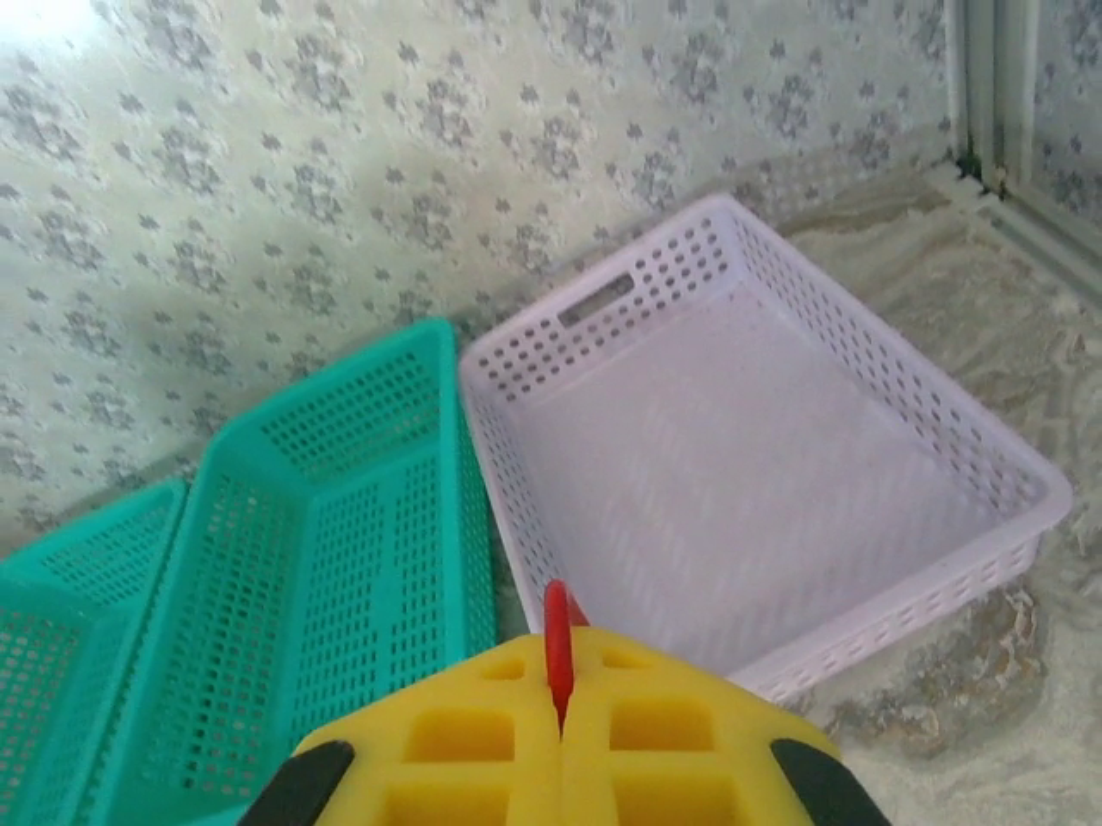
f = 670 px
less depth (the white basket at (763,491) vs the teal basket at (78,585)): white basket
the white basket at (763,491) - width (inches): 9.9
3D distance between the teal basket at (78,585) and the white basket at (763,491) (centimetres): 66.8
